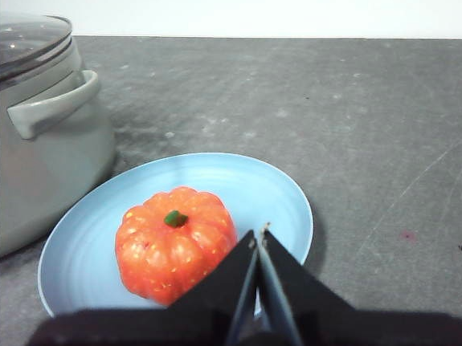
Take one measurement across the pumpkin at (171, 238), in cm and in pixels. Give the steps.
Physical size: about 7.8 cm
Edge pixels: (121, 278), (220, 201)
Size in pixels = sqrt((220 - 121)^2 + (278 - 201)^2) = 125 px
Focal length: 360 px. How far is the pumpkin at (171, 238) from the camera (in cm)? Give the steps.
Depth = focal length * physical size / size in pixels = 360 * 7.8 / 125 = 22.5 cm
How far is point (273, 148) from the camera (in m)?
0.402
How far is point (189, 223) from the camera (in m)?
0.230
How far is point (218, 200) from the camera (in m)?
0.255
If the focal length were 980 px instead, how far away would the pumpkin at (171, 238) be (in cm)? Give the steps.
Depth = focal length * physical size / size in pixels = 980 * 7.8 / 125 = 61.2 cm
